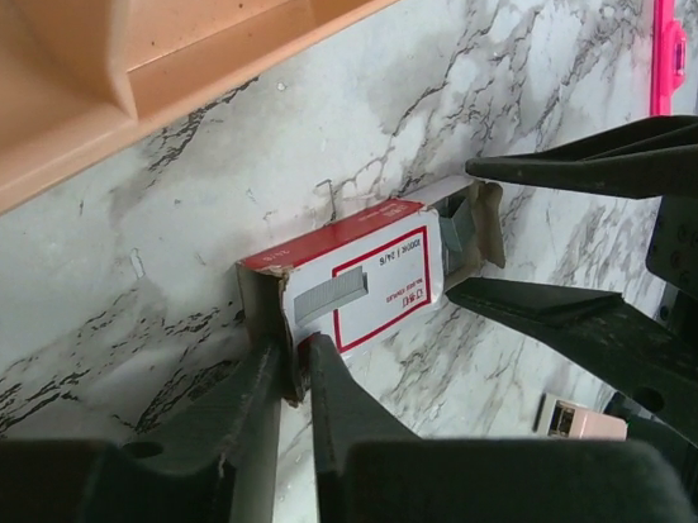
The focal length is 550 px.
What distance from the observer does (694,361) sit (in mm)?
173

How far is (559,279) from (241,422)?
0.293m

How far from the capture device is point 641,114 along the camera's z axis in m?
0.424

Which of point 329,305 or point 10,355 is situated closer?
point 10,355

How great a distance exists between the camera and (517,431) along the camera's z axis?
32.6 cm

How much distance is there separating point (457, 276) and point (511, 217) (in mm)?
71

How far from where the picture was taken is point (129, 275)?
0.116 m

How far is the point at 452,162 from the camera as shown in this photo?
0.708ft

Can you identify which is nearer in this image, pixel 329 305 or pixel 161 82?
pixel 161 82

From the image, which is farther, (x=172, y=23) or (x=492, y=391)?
(x=492, y=391)

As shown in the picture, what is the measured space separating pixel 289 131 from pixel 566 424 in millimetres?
294

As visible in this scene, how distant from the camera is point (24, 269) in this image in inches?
3.89

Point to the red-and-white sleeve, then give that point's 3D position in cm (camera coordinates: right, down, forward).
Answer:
[357,280], at (0.2, 0.5, 15.4)

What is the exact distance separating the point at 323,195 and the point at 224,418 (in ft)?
0.287

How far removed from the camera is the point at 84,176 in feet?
0.345

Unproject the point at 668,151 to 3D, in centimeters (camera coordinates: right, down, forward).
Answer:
(9.2, -3.2, 16.3)

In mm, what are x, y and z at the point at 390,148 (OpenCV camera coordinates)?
(13, -37, 183)

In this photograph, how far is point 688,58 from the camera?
518mm
